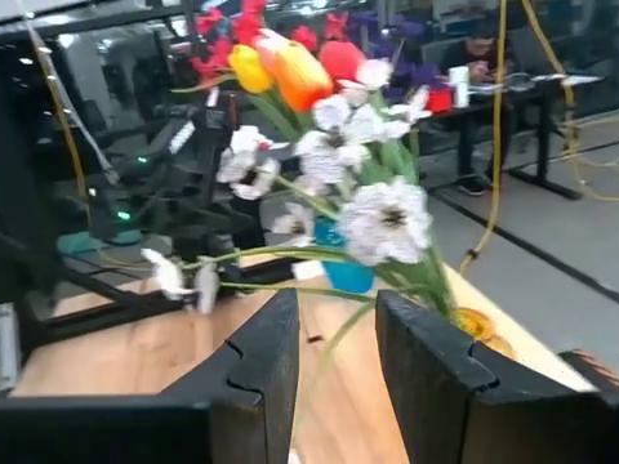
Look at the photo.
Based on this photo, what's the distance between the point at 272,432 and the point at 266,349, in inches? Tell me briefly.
Around 0.5 inches.
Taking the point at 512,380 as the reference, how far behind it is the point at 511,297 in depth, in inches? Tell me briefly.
That's about 79.9 inches.
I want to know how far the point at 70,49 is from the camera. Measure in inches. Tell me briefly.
It's about 117.5 inches away.
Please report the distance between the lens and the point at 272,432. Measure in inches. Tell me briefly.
The depth is 2.6 inches.
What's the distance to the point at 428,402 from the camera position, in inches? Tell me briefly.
Estimated at 2.9 inches.
